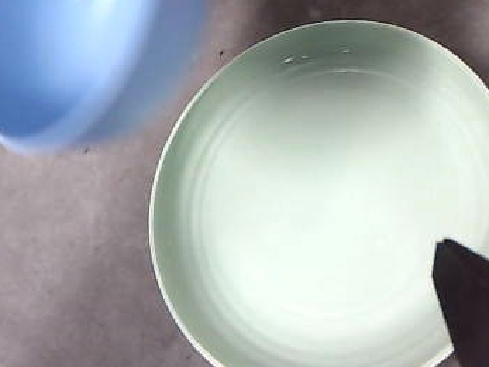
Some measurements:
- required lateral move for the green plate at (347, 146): Right
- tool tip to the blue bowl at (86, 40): 25.7 centimetres
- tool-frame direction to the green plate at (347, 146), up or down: Down
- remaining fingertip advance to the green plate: 21.7 centimetres
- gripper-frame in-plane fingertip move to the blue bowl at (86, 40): Left: 6.5 centimetres and down: 2.3 centimetres
